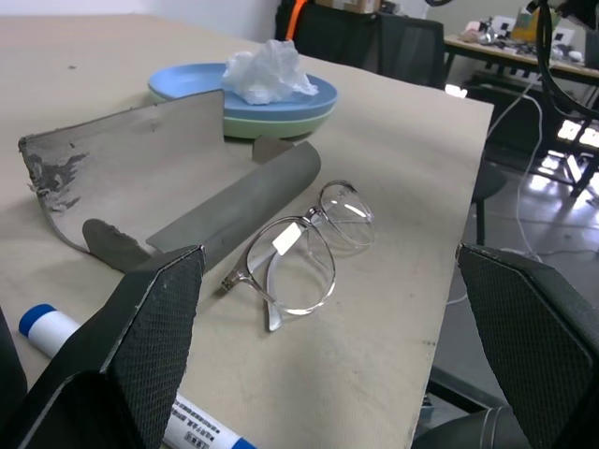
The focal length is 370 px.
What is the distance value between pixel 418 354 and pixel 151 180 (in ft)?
0.602

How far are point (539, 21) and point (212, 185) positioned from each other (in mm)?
276

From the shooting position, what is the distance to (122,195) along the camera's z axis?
0.215 m

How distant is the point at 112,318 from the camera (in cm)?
6.4

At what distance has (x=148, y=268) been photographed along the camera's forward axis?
7.8 cm

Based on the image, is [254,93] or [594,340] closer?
[594,340]

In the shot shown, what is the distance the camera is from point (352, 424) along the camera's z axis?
13.1 centimetres

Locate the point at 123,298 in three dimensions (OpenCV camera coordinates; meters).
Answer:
(-0.033, 0.014, 0.068)

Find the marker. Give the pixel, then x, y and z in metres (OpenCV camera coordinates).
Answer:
[56,332], at (-0.088, 0.038, 0.131)

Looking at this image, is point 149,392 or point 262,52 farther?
point 262,52

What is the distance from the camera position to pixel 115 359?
5.7cm

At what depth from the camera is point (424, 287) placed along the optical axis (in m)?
0.201

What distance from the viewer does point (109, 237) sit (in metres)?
0.162

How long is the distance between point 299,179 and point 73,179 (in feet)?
0.430

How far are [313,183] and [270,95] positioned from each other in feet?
0.488

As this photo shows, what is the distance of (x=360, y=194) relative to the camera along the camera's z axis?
277mm

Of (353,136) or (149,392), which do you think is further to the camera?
(353,136)

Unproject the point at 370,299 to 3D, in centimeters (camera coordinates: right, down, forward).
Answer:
(3.5, 3.7, 18.6)
